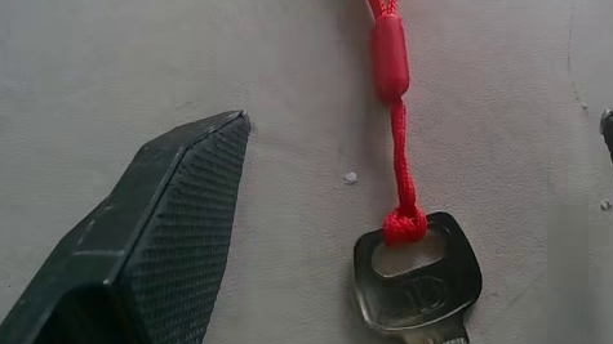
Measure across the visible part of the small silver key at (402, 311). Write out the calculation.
Actual span ≈ 2.0 cm
Opposite edges: (360, 311), (465, 311)
Span in pixels = 465 - 360 = 105 px
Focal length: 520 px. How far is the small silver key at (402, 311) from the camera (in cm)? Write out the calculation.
Distance from the camera = focal length · actual span / span in pixels = 520 · 2.0 / 105 = 9.9 cm
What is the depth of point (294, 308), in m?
0.10
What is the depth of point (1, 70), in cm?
10.6
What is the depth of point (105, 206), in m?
0.07
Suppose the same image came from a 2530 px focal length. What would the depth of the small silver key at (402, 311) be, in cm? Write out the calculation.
Distance from the camera = focal length · actual span / span in pixels = 2530 · 2.0 / 105 = 48.2 cm
